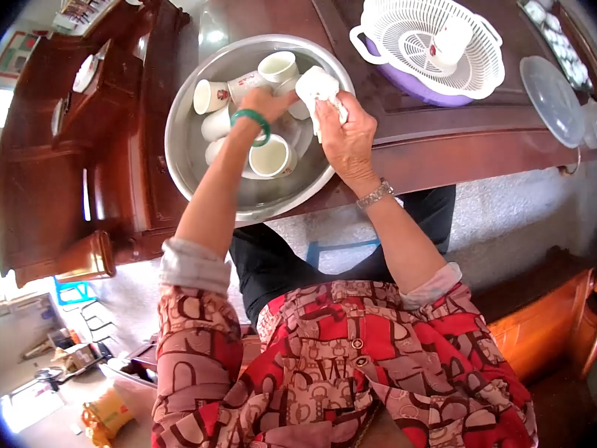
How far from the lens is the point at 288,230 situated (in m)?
0.99

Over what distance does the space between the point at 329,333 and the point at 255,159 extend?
277 millimetres

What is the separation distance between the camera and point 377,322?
23.2 centimetres

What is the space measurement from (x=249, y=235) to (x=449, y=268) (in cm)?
42.8

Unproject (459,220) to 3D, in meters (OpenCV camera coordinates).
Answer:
(0.692, -0.013, 0.816)

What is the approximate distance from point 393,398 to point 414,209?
411 mm

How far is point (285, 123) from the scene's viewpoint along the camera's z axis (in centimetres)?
40.0

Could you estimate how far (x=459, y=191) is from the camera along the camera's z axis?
808mm

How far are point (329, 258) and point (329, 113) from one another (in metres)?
0.77

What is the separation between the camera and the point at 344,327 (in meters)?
0.23

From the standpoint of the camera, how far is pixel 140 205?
74.3 centimetres

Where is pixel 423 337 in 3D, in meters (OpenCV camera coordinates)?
(0.143, 0.131, 0.213)

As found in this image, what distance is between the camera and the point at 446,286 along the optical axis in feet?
0.76

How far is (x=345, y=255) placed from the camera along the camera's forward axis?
93.8 centimetres

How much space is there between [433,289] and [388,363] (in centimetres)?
11.1

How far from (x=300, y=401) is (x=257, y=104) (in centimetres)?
36.1

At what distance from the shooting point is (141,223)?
0.74 m

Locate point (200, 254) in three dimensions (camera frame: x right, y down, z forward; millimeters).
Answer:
(-99, 31, 216)
